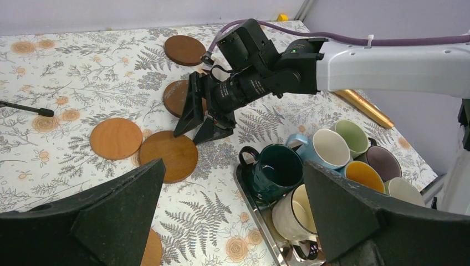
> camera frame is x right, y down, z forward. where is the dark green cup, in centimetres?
[6.9, 8.4, 40.4]
